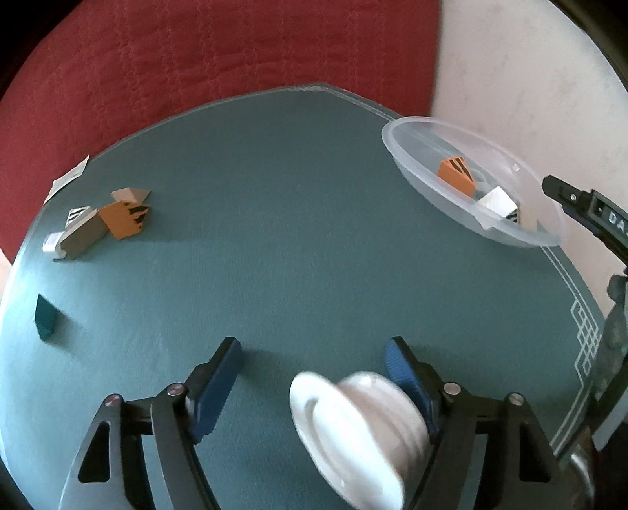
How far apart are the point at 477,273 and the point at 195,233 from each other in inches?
8.30

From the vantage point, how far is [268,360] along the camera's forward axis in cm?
11.6

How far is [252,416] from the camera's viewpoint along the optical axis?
0.099m

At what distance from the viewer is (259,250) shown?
157mm

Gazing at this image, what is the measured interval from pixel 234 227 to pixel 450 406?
0.558 feet

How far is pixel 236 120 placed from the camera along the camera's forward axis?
316 millimetres

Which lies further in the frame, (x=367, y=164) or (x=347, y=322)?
(x=367, y=164)

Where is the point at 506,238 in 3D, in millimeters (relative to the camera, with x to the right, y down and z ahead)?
(144, -28, 140)

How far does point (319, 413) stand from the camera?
81mm

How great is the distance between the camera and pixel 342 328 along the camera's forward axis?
0.125 m

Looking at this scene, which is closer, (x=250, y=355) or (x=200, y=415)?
(x=200, y=415)

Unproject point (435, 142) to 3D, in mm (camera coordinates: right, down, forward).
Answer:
(158, -176, 256)

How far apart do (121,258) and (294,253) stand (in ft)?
0.494

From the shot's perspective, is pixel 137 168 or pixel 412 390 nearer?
pixel 412 390

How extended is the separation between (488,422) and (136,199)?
301mm

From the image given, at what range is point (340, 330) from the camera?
12.5cm

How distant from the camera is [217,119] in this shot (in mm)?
327

